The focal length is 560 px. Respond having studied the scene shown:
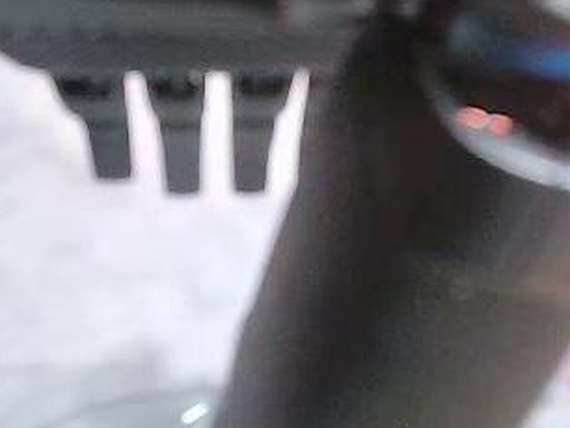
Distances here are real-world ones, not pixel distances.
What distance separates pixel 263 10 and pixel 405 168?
0.022m

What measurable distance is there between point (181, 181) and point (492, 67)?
119 millimetres

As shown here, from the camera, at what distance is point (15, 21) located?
0.060m

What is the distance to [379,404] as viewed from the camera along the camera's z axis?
0.068 metres

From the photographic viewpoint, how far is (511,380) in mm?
64

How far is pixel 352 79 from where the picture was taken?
63 millimetres

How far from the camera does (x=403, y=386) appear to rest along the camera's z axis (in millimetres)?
66

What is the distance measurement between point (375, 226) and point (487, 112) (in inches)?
0.59

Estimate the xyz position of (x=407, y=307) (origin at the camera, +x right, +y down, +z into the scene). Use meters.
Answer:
(0.013, 0.010, 0.061)

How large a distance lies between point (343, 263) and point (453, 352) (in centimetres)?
1.5

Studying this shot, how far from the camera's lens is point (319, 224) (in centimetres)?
6.6

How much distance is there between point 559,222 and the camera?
0.054 m

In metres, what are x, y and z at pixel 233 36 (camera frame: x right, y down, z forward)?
(-0.006, -0.021, 0.067)

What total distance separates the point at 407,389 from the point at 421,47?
3.8 cm

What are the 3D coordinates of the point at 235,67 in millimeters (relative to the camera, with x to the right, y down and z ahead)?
(-7, -20, 79)

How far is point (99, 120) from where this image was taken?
12.9 centimetres

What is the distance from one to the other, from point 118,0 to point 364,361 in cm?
4.8

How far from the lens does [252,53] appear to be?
7.2 cm
